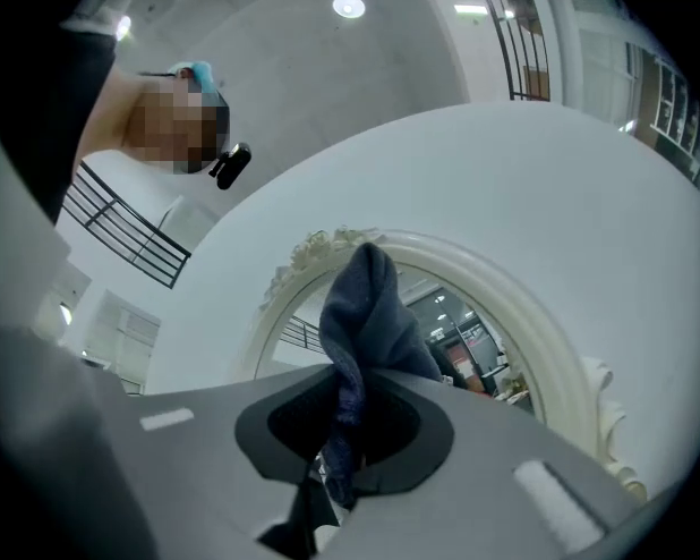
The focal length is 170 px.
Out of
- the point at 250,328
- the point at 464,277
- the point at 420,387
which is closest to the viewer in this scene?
the point at 420,387

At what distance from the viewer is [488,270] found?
17.7 cm

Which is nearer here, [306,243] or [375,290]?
[375,290]

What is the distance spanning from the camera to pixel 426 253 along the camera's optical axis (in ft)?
0.760

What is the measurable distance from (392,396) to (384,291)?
0.054 m

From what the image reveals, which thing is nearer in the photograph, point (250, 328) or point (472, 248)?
point (472, 248)

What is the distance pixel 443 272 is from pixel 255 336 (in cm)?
36.5

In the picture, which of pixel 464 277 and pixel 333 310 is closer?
pixel 333 310

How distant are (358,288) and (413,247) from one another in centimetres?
18.6

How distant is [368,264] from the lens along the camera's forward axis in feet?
0.323

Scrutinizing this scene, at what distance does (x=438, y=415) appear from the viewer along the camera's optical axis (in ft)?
0.167

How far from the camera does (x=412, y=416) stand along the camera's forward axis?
0.058 m

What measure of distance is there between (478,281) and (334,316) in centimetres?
18.5

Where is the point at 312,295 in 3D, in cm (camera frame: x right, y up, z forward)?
(-8.5, -3.4, 37.9)

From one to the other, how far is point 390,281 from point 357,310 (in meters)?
0.025

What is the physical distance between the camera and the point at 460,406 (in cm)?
5.4

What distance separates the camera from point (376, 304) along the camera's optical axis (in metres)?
0.093

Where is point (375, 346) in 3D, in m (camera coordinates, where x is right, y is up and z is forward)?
(0.015, -0.038, 0.094)

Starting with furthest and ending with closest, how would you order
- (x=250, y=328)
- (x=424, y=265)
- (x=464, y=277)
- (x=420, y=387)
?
(x=250, y=328) > (x=424, y=265) > (x=464, y=277) > (x=420, y=387)

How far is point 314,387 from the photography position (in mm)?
70

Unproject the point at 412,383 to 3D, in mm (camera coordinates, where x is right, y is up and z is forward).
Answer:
(32, -53, 78)

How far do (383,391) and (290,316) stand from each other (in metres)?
0.334

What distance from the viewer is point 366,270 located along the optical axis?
0.097m
